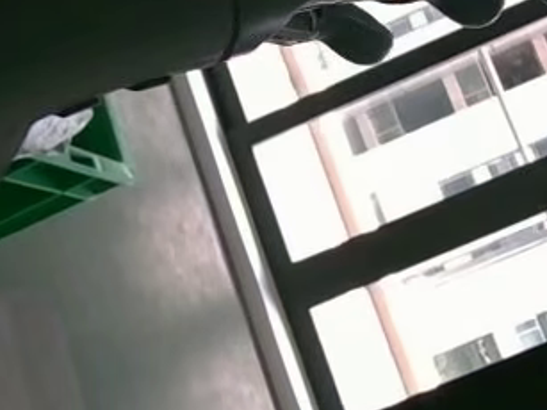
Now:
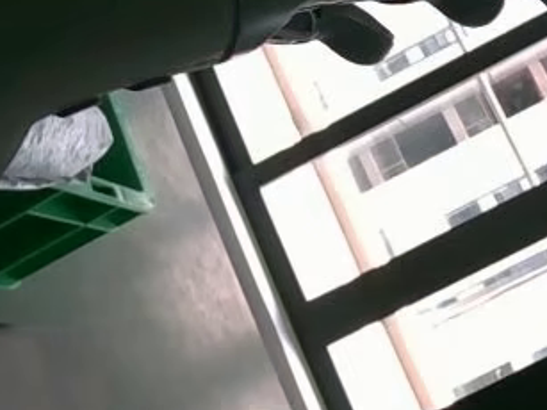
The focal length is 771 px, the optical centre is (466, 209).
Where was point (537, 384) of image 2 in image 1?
[498, 383]
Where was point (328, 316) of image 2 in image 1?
[313, 278]
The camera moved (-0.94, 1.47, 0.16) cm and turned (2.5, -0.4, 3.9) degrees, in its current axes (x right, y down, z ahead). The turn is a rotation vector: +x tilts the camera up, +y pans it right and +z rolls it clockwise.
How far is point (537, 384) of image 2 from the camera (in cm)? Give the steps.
Same point in image 1: (498, 383)
Lens distortion: small
Without the rotation = (498, 383) rotated by (-2.5, 0.4, -3.9) degrees = (517, 416)
Parallax in y = 416 - 384 = 32 px
Pixels from centre = 416 - 209 = 207 px
Depth = (focal length · move down - pixels from centre · move ahead) / parallax = (771 · 1.47 - 207 · 0.16) / 32 = (1133.37 - 33.12) / 32 = 1100.25 / 32 = 34.4 cm
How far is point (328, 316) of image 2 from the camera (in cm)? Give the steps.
Same point in image 1: (313, 278)
Lens distortion: small
Without the rotation = (313, 278) rotated by (-2.5, 0.4, -3.9) degrees = (324, 322)
Parallax in y = 322 - 316 = 6 px, too small to triangulate
Depth by eye ≈ 208.3 cm
